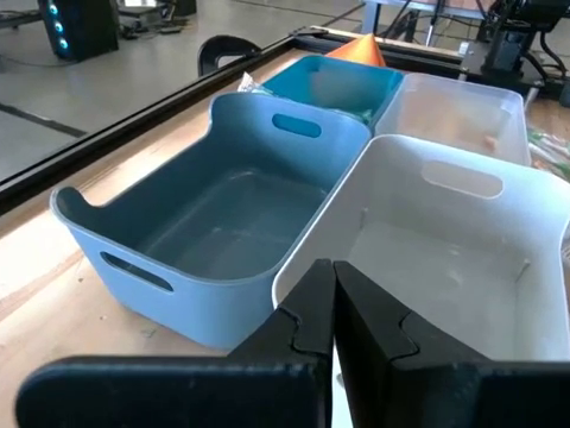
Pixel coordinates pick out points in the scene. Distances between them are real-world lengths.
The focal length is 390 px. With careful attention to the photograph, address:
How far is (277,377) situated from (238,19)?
190.53 inches

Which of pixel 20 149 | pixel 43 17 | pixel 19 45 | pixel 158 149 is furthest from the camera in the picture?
pixel 19 45

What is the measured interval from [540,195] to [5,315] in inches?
14.28

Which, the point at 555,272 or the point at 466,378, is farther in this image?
the point at 555,272

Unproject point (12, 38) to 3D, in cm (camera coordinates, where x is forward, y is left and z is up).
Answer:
(334.1, 233.4, 150.2)

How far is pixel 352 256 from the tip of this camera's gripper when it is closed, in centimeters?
19.4

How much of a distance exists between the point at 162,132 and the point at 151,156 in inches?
2.09

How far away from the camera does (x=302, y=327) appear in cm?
6.7

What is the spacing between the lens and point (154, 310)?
0.229m

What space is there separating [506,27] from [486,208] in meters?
0.441

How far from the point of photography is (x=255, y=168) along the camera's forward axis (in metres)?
0.375

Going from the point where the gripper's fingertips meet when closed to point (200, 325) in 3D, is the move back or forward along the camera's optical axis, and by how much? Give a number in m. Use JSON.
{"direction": "forward", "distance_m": 0.104}

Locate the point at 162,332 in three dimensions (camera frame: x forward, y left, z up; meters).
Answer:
(0.242, 0.077, -0.074)

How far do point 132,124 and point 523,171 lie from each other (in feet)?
1.262

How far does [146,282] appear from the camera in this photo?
0.672 ft

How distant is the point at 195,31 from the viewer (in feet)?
12.831

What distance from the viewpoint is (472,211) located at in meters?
0.289

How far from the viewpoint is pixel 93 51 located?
10.470 ft

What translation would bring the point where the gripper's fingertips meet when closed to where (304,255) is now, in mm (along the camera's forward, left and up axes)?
(95, 3, -2)

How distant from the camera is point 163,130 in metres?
0.453

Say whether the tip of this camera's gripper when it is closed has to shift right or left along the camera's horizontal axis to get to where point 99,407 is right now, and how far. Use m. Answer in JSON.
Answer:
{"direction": "left", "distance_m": 0.030}

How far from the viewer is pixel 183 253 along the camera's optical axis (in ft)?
0.967

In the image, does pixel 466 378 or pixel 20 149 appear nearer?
pixel 466 378

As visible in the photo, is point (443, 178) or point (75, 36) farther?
point (75, 36)

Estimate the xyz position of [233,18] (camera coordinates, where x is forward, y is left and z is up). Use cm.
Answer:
(435.5, 58.0, 220.5)

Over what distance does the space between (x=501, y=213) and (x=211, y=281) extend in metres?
0.221

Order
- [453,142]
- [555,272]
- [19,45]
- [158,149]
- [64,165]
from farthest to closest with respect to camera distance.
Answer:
[19,45]
[453,142]
[158,149]
[64,165]
[555,272]
